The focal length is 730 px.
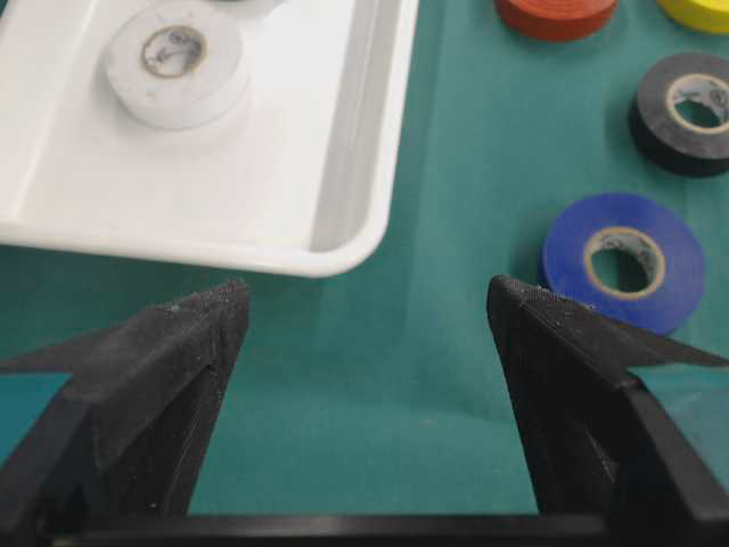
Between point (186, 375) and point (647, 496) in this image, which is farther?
point (186, 375)

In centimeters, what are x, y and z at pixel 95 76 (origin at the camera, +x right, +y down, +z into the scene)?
(-15.0, -11.0, 41.8)

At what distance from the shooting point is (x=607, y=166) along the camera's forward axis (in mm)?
377

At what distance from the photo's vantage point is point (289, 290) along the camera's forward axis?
35.9cm

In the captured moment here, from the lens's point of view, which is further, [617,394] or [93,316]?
[93,316]

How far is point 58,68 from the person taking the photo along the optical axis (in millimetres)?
416

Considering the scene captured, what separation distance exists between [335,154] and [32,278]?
0.169 metres

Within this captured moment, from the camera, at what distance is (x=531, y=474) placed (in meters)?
0.139

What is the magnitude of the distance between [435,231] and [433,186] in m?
0.027

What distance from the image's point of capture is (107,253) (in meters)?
0.329

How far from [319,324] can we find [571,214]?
132 mm

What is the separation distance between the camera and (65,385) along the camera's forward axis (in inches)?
3.74

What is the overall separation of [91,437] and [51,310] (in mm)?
296

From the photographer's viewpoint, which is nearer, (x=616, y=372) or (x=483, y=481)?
(x=616, y=372)

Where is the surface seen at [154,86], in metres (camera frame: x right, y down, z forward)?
(-0.106, -0.096, 0.383)

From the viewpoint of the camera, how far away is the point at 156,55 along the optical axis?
0.399m

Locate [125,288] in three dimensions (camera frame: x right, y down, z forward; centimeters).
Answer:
(-11.5, 1.1, 36.4)

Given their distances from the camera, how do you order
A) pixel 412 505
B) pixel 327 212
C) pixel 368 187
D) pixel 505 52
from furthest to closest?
pixel 505 52, pixel 327 212, pixel 368 187, pixel 412 505

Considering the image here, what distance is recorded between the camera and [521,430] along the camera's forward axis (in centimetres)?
14.6

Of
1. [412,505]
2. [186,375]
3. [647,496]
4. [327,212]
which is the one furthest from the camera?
[327,212]

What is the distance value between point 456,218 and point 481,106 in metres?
0.070

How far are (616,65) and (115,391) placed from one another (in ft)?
1.238

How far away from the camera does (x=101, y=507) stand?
0.092m
